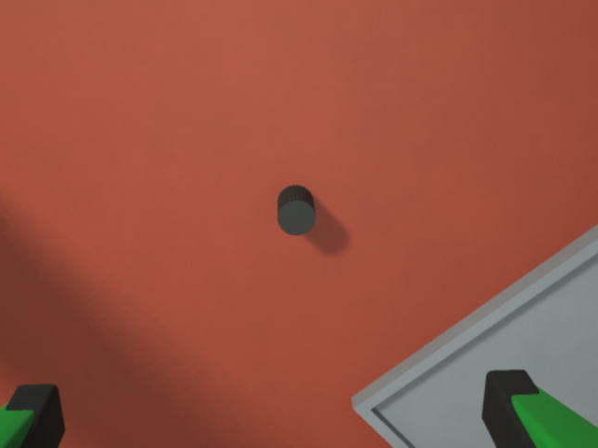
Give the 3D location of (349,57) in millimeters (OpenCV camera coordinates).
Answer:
(25, -82, 324)

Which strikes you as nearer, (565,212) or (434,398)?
(565,212)

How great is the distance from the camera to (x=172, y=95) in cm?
32.8

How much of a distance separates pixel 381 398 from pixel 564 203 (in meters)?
0.152

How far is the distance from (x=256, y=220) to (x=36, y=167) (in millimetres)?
120

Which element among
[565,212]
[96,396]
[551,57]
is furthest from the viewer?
[96,396]

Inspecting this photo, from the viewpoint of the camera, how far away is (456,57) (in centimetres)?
32.6

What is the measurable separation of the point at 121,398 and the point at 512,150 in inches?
10.60

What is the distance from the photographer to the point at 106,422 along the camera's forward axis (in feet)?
1.330

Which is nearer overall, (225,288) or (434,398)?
(225,288)

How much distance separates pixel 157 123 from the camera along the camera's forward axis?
0.334 metres

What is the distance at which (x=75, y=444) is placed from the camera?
16.20 inches

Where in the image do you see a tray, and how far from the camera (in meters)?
(555, 336), 0.387 meters

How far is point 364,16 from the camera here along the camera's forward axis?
1.040 feet

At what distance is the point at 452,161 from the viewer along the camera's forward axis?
1.139 feet

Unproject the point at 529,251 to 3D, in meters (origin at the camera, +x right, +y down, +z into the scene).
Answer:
(0.128, 0.015, 0.369)

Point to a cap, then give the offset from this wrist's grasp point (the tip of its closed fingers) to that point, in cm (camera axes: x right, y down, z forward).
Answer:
(295,210), offset (0.2, -3.5, 22.5)

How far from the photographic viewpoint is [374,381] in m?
0.400

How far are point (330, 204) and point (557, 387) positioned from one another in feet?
0.602
